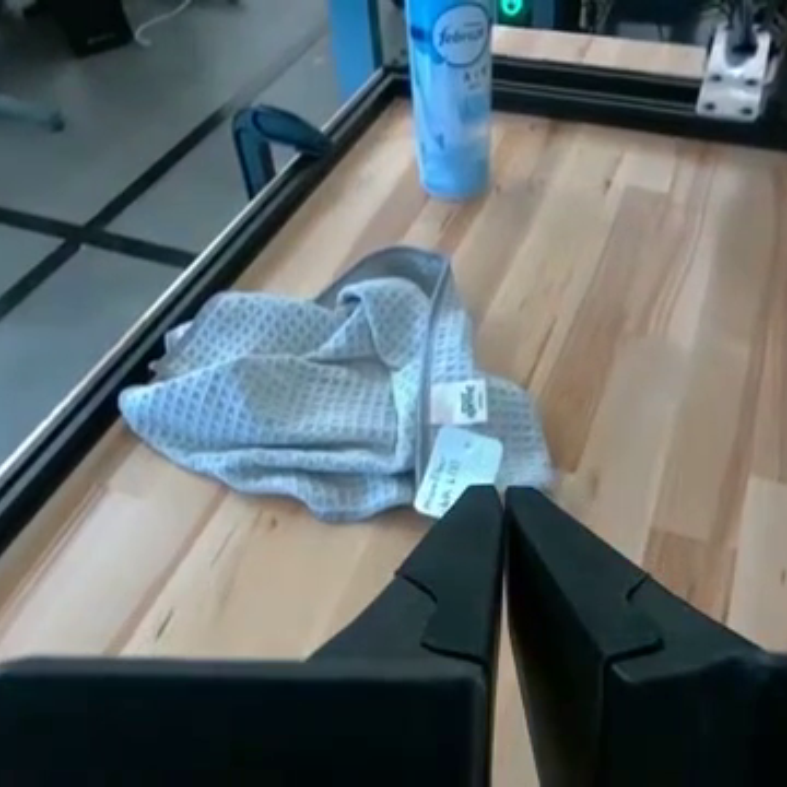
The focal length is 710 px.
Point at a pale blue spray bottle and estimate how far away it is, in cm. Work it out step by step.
Pixel: (460, 68)
Opposite edges: (414, 100), (490, 100)
Size in pixels = 490 − 414 = 76 px
Actual size ≈ 5.6 cm
Depth = focal length × actual size ÷ size in pixels = 710 × 5.6 ÷ 76 = 52.3 cm
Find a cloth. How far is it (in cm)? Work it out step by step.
Pixel: (278, 405)
Opposite edges: (129, 425), (476, 365)
Size in pixels = √((476 − 129)² + (425 − 365)²) = 352 px
Actual size ≈ 20.5 cm
Depth = focal length × actual size ÷ size in pixels = 710 × 20.5 ÷ 352 = 41.3 cm
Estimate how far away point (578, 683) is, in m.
0.067
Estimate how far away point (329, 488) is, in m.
0.385
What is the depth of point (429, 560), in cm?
7.7
